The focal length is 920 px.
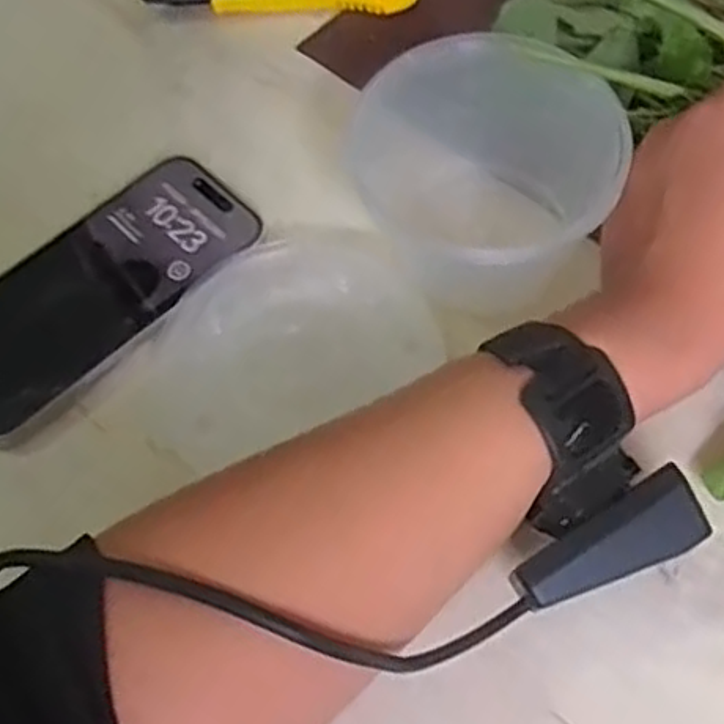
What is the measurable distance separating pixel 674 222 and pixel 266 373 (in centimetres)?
17.5

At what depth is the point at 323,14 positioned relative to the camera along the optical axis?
51.2cm

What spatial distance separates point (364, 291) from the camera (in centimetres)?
40.9

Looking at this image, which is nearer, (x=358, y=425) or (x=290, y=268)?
(x=358, y=425)

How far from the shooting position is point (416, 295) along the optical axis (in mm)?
406

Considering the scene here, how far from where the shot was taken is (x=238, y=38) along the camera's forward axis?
0.508 m

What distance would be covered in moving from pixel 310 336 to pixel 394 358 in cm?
3.6

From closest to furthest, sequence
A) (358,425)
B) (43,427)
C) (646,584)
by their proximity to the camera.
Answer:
(358,425) → (646,584) → (43,427)

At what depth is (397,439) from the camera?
301mm

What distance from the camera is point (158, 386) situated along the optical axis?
407 mm

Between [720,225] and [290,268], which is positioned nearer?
[720,225]

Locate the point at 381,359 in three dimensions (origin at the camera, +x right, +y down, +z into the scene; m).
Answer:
(0.009, -0.002, 0.395)

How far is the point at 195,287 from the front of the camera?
41.8 cm

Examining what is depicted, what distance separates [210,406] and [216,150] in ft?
0.509

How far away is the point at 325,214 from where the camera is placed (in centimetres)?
44.1

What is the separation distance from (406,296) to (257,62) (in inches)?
7.10

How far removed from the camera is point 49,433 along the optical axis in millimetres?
411

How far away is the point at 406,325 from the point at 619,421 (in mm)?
122

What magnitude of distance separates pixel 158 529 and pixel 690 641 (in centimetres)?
19.7

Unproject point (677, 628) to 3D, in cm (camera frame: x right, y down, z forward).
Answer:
(11.8, 9.9, 34.3)

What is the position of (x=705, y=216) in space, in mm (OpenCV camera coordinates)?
(123, -52, 317)

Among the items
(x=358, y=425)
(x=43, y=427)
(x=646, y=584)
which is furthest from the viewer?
(x=43, y=427)
